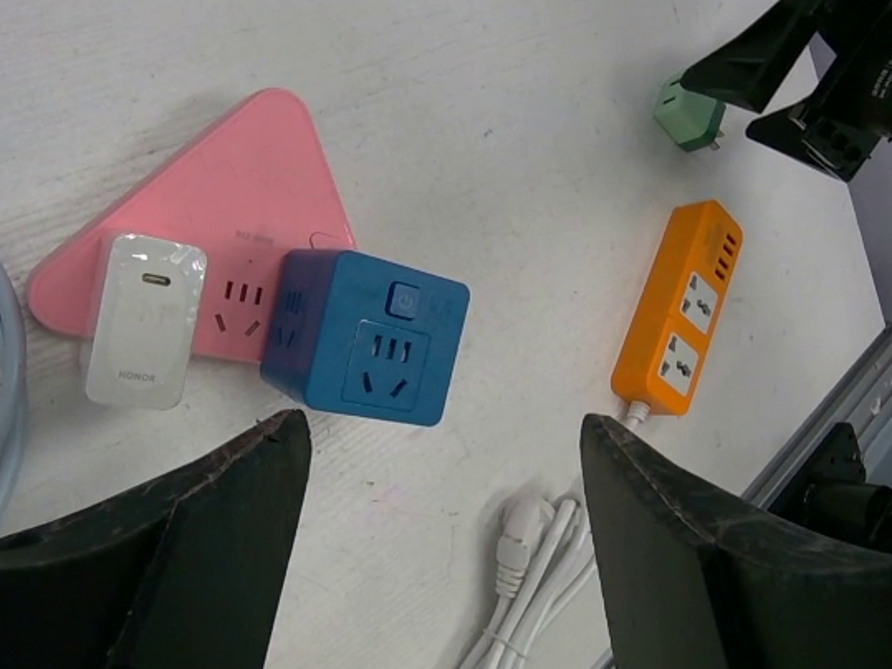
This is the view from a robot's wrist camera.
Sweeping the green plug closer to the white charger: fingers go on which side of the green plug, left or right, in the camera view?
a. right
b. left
a
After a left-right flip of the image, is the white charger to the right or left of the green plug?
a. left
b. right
b
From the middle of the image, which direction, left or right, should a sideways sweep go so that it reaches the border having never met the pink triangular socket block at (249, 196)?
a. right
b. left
a
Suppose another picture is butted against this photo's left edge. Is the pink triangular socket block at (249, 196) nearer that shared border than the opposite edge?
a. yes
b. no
a
